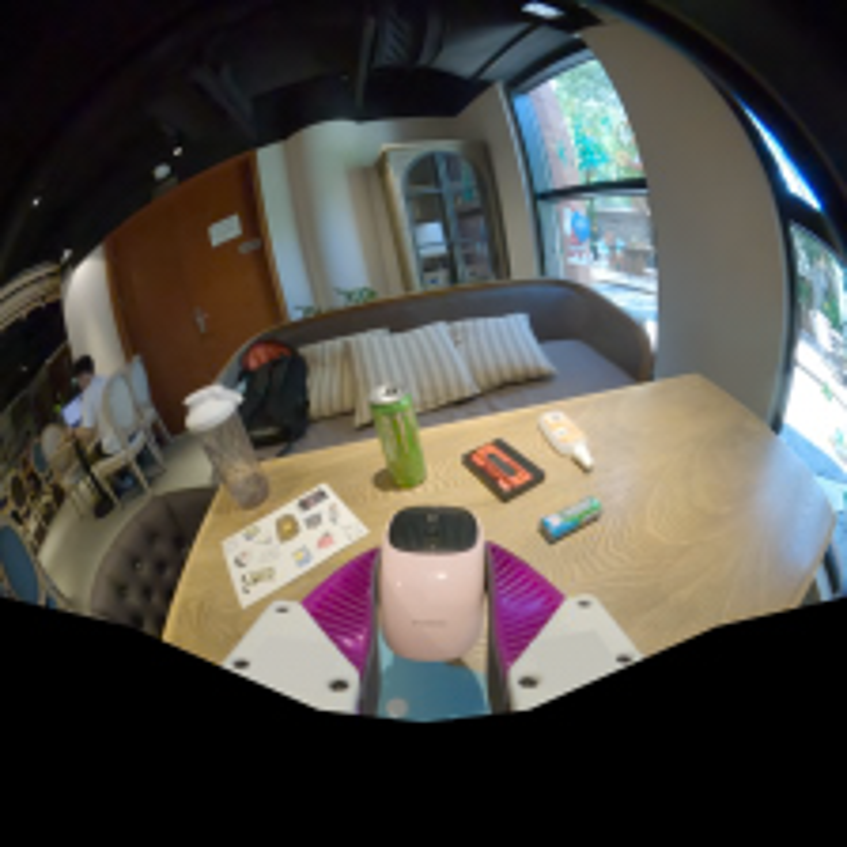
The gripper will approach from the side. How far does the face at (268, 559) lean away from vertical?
90 deg
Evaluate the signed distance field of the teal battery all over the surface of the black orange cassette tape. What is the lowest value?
6.8 centimeters
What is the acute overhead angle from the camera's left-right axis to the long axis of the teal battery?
17 deg
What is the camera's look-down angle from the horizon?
31 deg
